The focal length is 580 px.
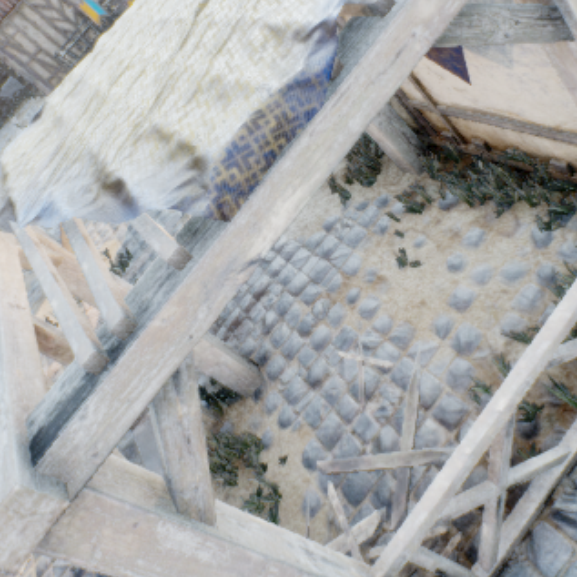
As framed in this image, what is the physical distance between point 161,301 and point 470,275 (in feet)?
11.6

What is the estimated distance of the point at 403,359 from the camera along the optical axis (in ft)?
16.3

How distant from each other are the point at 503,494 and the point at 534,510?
14.3 inches

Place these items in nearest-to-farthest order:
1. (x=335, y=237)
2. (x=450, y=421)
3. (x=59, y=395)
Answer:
(x=59, y=395)
(x=450, y=421)
(x=335, y=237)

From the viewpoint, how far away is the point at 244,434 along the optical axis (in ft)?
17.9

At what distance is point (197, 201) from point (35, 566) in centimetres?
638

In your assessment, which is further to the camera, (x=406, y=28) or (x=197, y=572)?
(x=197, y=572)

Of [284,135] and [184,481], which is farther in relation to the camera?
[184,481]

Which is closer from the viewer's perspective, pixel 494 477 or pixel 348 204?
pixel 494 477

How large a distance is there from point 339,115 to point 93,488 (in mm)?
1490

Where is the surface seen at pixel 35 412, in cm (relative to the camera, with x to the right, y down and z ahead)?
(-87, 40, 209)

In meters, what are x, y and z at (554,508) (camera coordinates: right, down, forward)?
(1.56, 1.24, 3.79)

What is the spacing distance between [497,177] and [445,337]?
1.55m

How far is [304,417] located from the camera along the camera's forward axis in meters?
5.35

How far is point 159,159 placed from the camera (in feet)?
7.34

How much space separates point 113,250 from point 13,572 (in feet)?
26.7

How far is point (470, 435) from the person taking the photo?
130 inches

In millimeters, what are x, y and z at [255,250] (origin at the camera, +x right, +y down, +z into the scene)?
(-114, -143, 1966)

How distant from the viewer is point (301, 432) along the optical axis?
5304 mm

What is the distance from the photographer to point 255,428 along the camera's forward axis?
567 cm

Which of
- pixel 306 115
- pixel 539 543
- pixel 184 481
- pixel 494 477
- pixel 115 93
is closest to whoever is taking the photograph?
pixel 306 115

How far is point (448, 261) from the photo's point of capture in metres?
5.10

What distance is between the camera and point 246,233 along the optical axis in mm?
1921
